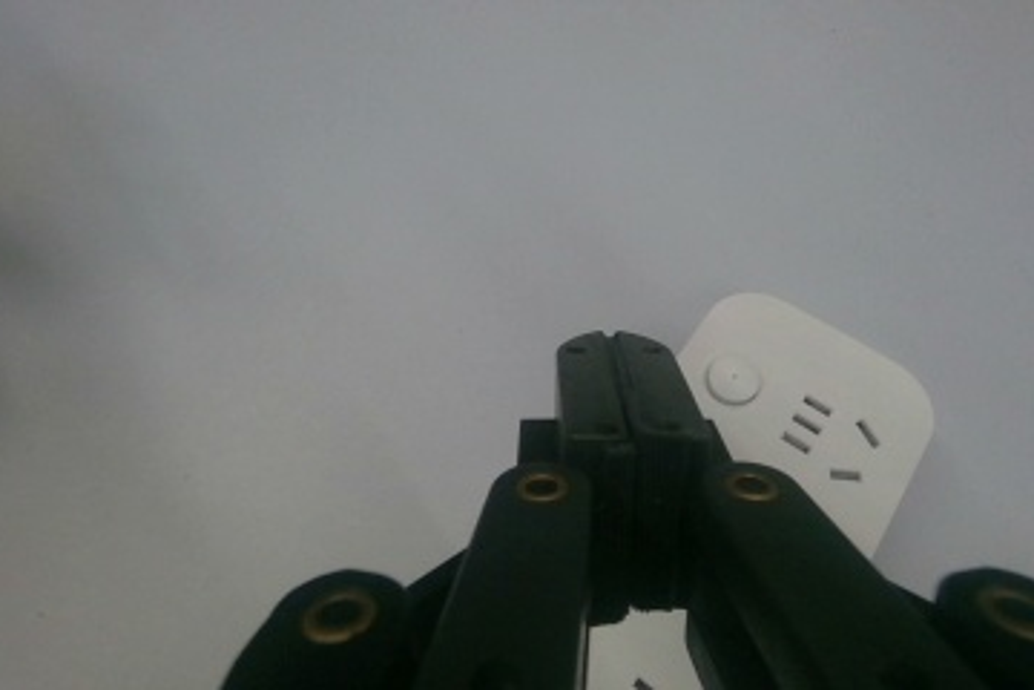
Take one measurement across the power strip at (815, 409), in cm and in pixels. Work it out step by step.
Real size ≈ 6.6 cm
Edges: (701, 326), (909, 479)
Size in the image = √((909 - 701)² + (479 - 326)²) = 258 px
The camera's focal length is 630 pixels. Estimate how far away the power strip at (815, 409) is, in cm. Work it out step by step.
Depth = focal length · real size / size in the image = 630 · 6.6 / 258 = 16.1 cm
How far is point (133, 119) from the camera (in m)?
0.27
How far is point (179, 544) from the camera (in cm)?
19.0
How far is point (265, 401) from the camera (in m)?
0.21
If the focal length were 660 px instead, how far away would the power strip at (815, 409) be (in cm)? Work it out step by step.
Depth = focal length · real size / size in the image = 660 · 6.6 / 258 = 16.9 cm
